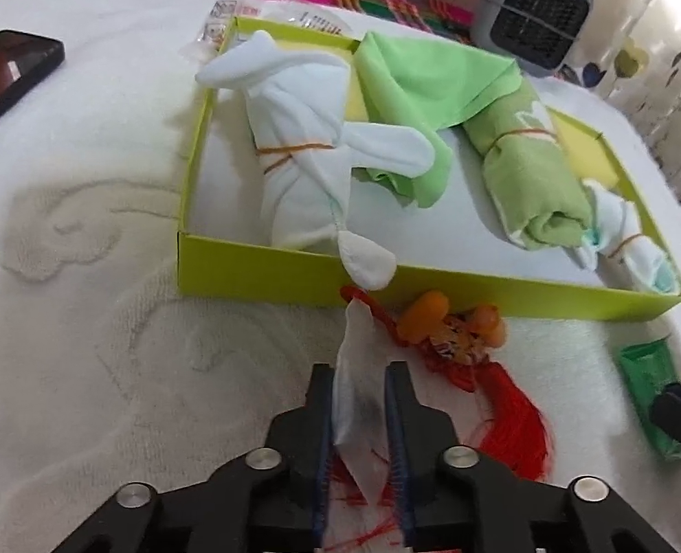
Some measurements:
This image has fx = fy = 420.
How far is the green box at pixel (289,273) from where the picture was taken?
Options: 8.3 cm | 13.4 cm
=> 13.4 cm
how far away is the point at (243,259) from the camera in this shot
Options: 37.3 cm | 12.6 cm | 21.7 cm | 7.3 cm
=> 12.6 cm
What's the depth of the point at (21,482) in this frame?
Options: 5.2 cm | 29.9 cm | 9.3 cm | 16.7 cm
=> 9.3 cm
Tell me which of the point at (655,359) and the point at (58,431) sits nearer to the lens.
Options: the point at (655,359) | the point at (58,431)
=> the point at (58,431)
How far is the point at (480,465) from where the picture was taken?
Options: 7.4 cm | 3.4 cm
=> 7.4 cm
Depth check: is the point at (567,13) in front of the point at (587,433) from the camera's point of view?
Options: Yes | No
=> No
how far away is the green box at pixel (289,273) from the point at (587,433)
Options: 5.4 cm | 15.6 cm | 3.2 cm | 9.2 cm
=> 15.6 cm
